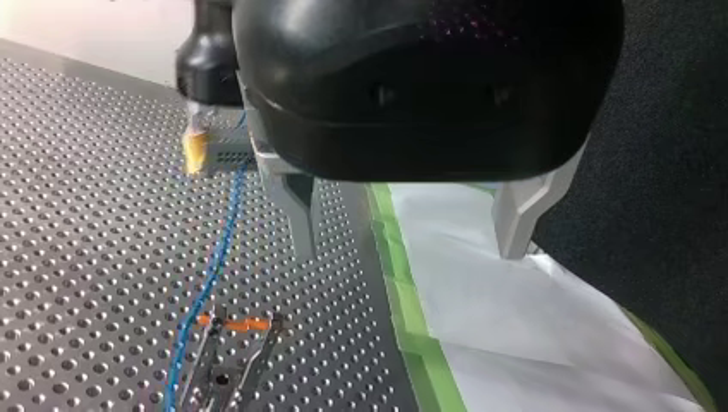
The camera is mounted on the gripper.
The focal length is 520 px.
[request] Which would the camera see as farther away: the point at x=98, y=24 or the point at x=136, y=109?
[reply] The point at x=98, y=24
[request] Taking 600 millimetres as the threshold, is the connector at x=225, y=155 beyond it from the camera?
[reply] No
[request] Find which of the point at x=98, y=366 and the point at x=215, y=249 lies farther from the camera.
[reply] The point at x=215, y=249
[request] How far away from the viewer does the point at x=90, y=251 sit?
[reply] Around 454 millimetres
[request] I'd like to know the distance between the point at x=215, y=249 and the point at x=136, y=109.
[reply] Around 295 millimetres
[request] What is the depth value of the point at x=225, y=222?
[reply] Around 568 millimetres
